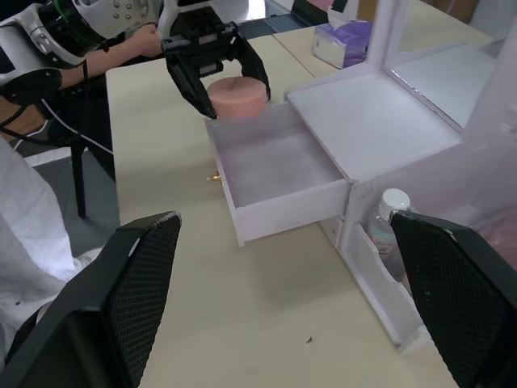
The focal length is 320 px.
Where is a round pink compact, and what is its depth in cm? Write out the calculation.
Pixel: (236, 96)
Edges: (209, 97), (266, 96)
Apparent size = sqrt((266 - 209)^2 + (97 - 96)^2) = 57 px
Actual size ≈ 5.1 cm
Distance from the camera = focal length * actual size / apparent size = 320 * 5.1 / 57 = 28.6 cm
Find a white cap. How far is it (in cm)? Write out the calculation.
Pixel: (396, 200)
Edges: (378, 211), (406, 194)
Apparent size = sqrt((406 - 378)^2 + (211 - 194)^2) = 33 px
Actual size ≈ 2.7 cm
Distance from the camera = focal length * actual size / apparent size = 320 * 2.7 / 33 = 26.2 cm
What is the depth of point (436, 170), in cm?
30.1
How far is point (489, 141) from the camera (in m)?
0.29
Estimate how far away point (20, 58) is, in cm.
31.1
